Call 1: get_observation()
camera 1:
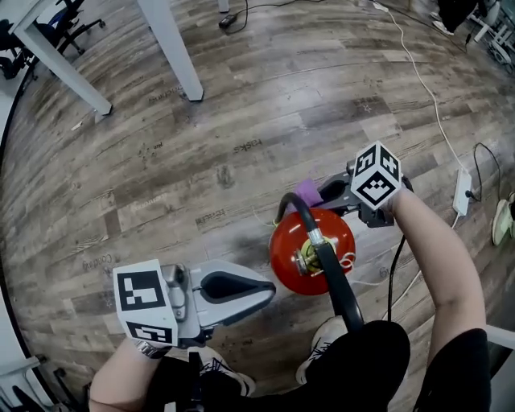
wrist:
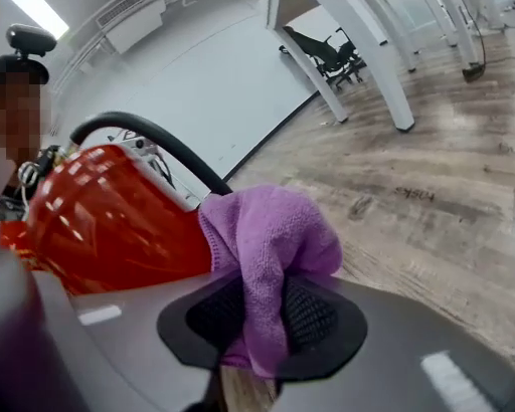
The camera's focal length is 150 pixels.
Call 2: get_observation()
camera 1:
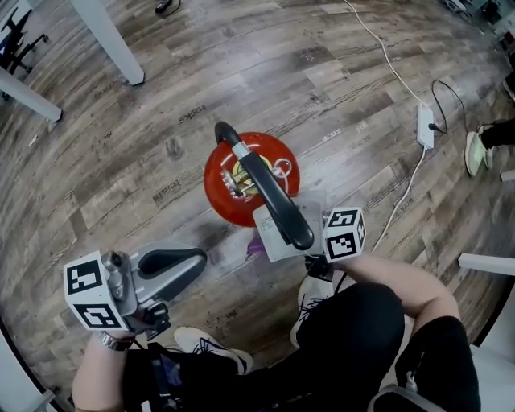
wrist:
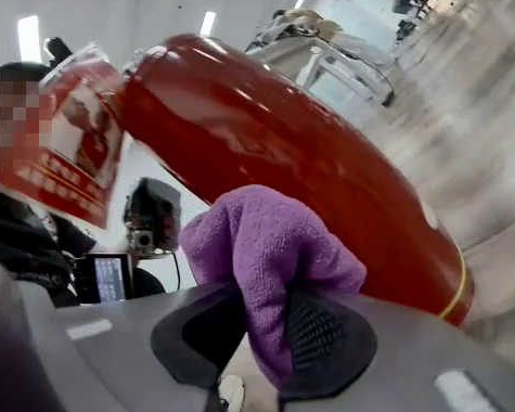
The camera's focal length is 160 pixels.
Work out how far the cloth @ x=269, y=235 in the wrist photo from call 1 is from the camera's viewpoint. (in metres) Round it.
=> 0.1
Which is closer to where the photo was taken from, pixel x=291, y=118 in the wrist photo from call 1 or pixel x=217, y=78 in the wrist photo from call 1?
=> pixel x=217, y=78 in the wrist photo from call 1
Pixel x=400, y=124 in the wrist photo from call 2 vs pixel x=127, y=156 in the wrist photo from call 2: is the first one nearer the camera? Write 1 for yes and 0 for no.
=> 1
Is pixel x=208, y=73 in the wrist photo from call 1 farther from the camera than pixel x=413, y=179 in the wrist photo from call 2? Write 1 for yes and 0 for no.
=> 1
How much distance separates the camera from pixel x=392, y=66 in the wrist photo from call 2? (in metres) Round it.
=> 1.1
